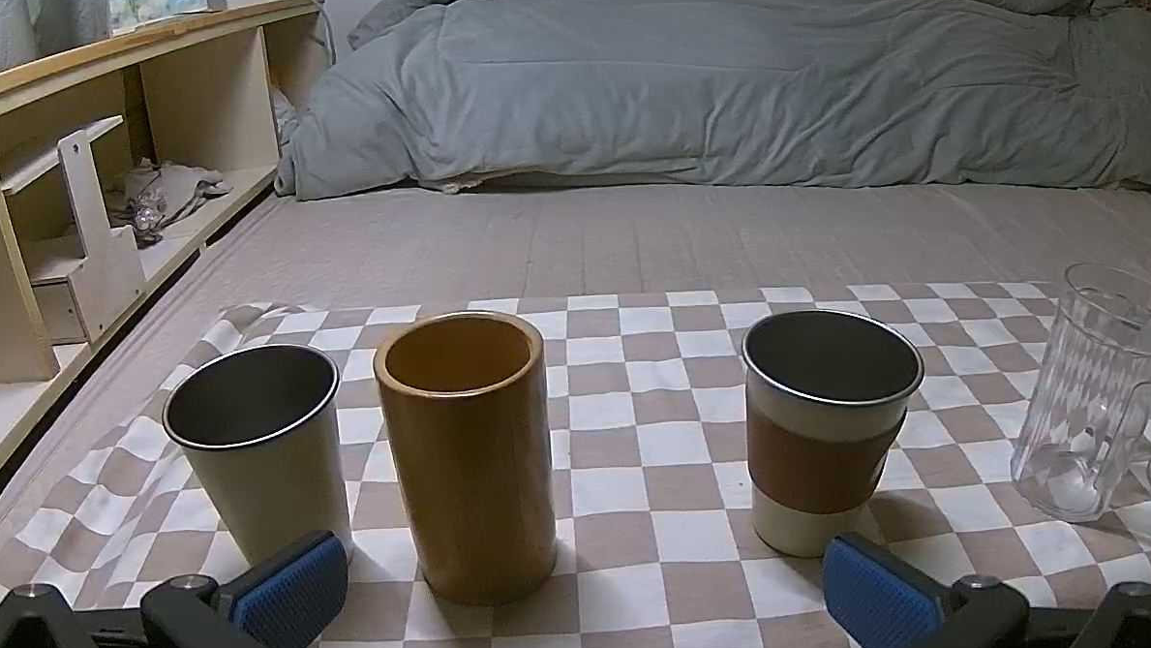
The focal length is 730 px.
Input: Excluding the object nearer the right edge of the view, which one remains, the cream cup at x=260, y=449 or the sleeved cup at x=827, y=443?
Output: the cream cup
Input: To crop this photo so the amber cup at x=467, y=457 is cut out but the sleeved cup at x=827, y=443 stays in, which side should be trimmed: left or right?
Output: left
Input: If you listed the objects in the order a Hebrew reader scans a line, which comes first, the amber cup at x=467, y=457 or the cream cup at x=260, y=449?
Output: the amber cup
